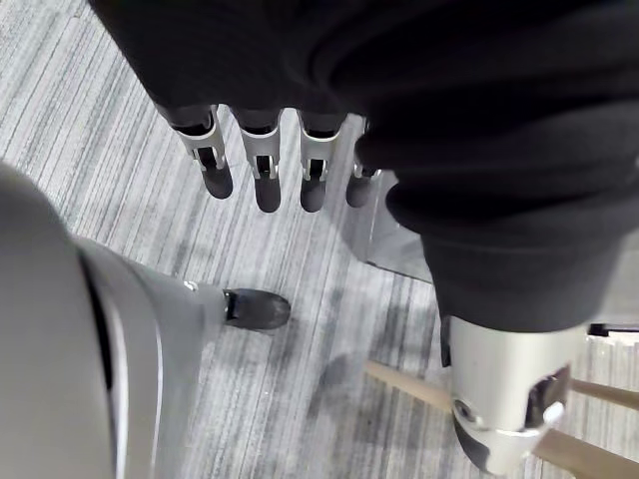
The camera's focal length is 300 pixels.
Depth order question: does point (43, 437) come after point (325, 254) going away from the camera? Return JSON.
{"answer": false}
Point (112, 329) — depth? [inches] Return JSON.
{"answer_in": 4.1}
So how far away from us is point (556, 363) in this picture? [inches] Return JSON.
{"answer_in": 3.5}
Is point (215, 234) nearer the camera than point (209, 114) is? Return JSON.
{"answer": false}
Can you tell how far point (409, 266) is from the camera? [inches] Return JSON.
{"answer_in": 23.9}
